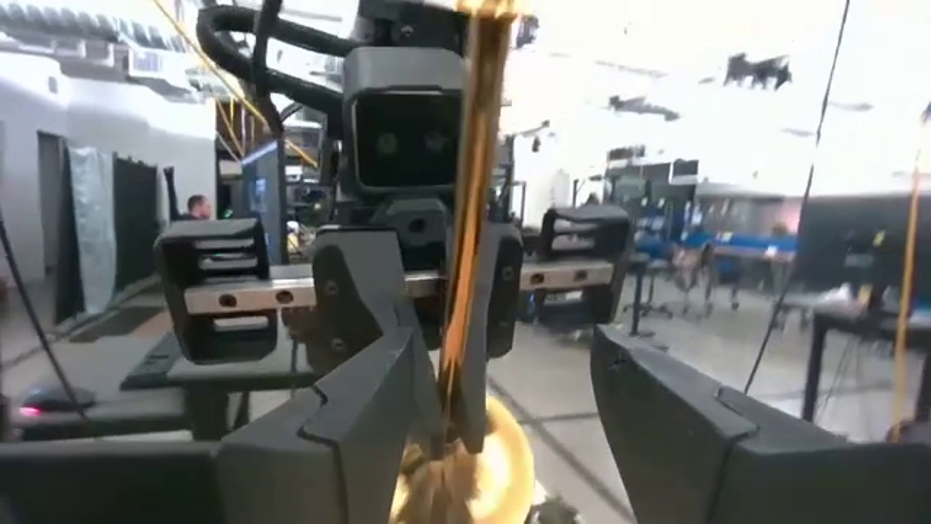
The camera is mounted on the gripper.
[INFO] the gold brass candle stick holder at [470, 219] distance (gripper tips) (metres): 0.033
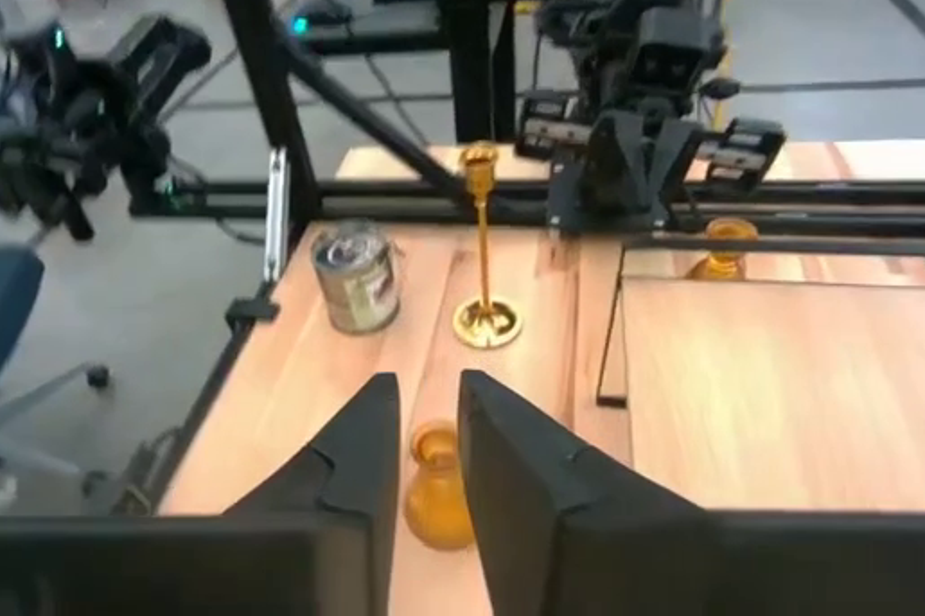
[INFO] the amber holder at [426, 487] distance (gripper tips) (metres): 0.337
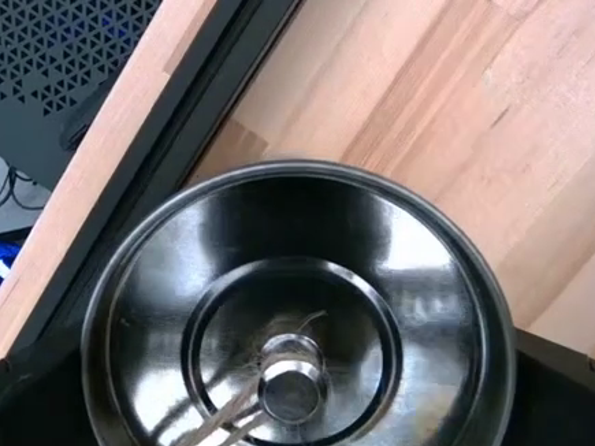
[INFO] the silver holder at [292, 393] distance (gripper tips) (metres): 0.033
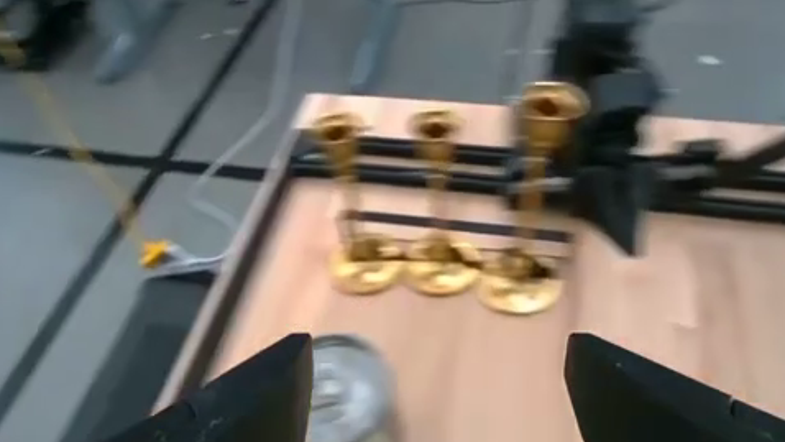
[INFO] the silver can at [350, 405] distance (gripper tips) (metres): 0.223
